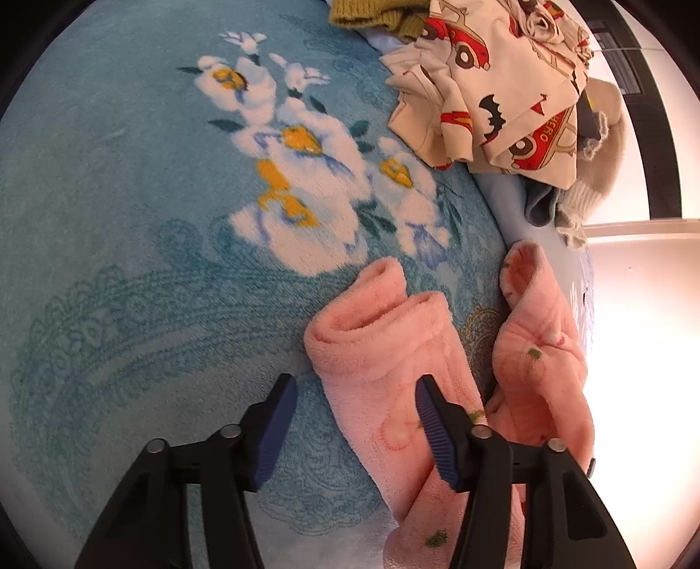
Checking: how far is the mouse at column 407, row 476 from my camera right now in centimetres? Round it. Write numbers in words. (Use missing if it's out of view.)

missing

Locate a blue floral blanket with one point. (Use missing if it's out of view.)

column 131, row 218

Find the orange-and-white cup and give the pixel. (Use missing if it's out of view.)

missing

Can you see a cream car-print garment?

yes

